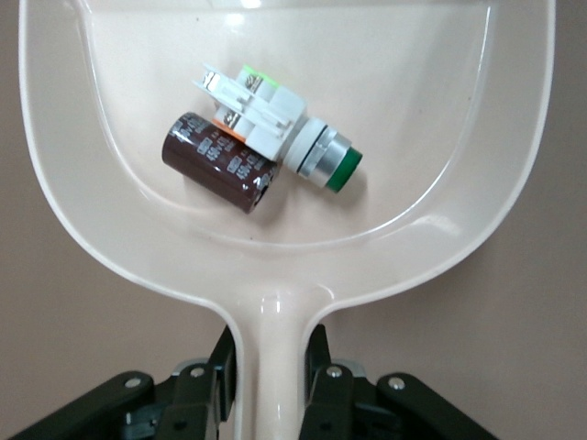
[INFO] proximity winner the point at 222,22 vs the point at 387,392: The point at 387,392
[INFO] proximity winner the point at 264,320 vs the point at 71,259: The point at 264,320
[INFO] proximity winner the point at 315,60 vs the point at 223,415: The point at 223,415
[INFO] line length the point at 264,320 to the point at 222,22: 16.8 cm
